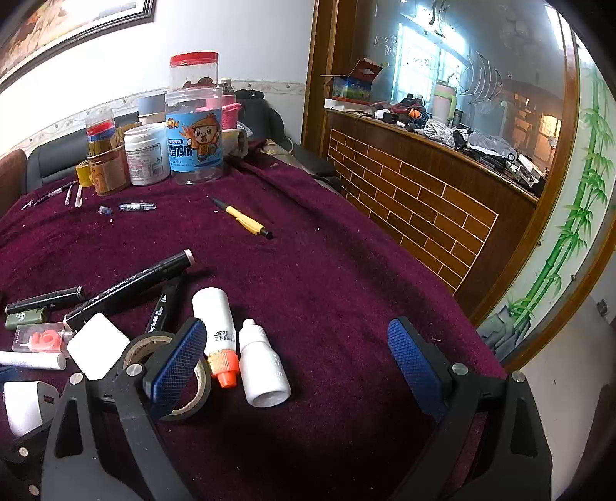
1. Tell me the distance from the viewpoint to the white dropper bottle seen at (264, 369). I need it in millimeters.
approx. 122 millimeters
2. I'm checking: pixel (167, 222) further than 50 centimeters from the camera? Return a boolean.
false
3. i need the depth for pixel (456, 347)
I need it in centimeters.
approx. 14.9 centimeters
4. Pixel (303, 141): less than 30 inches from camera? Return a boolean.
false
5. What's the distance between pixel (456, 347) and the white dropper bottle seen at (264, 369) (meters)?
approx. 0.152 meters
